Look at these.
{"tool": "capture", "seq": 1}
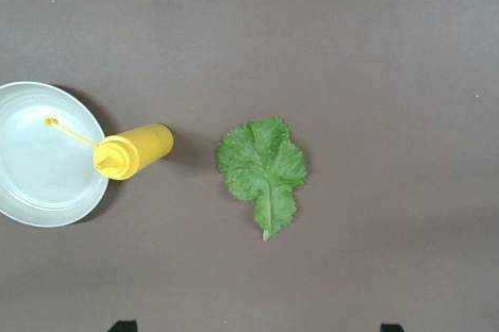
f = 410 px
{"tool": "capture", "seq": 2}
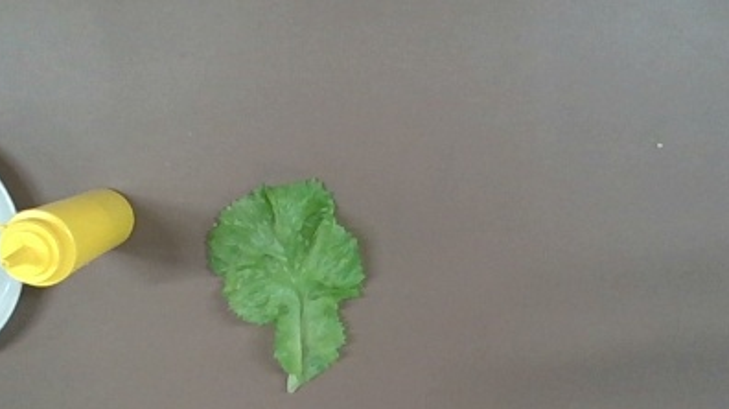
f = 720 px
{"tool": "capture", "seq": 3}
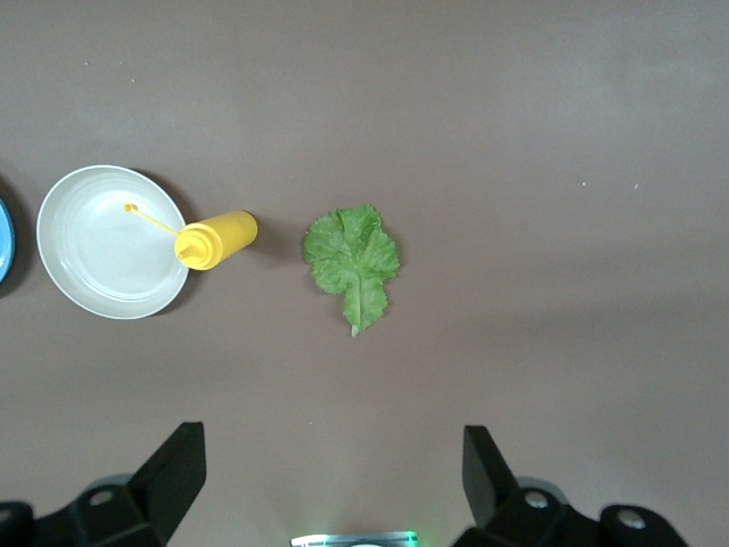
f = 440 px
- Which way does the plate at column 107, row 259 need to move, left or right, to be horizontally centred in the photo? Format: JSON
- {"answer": "right"}
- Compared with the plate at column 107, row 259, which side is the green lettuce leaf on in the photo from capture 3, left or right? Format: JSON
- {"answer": "right"}
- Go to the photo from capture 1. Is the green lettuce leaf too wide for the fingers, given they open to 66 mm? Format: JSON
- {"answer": true}
